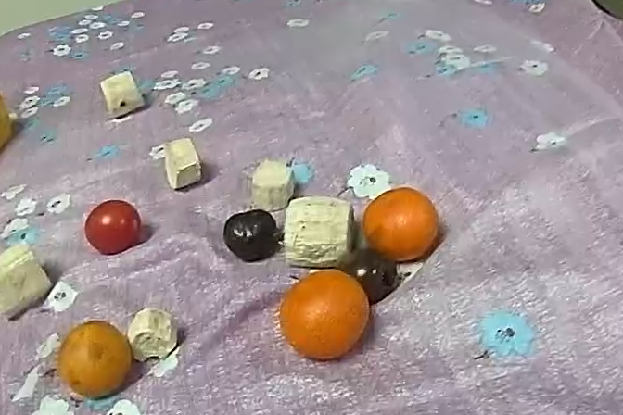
[request] in the frame, does the orange at (325, 309) sit left or right of the red tomato at (114, 226)?
[reply] Right
[request] For the red tomato at (114, 226), the stationary target, which direction must the dark small fruit at (248, 230) be moved horizontally in the image?
[reply] Left
[request] Is the 70 mm finger gap too small to fit the orange at (325, 309)? (Y/N)
[reply] N
[request] With respect to the red tomato at (114, 226), does the orange at (325, 309) appear down or up in the frame?
[reply] Down
[request] Down or up: in the picture, where is the orange at (325, 309) compared with the dark small fruit at (248, 230)?
[reply] Down
